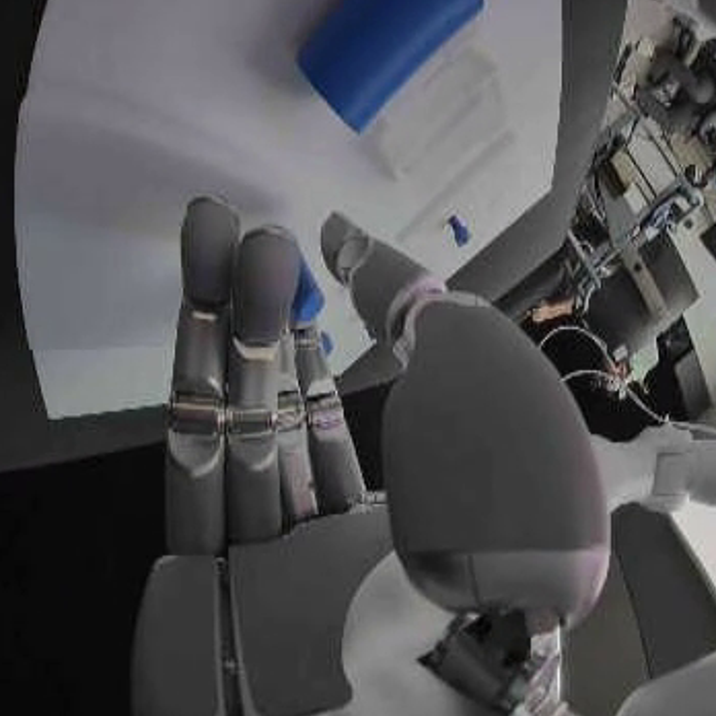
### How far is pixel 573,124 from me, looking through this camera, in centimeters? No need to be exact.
The camera is 18 centimeters from pixel 573,124.

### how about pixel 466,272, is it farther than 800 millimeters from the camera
no

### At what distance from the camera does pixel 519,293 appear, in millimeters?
1299 millimeters, roughly.

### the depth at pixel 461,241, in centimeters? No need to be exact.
That's 22 centimeters.

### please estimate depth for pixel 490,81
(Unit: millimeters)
About 119 millimeters from the camera.

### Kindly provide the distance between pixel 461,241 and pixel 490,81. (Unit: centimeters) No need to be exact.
Approximately 11 centimeters.

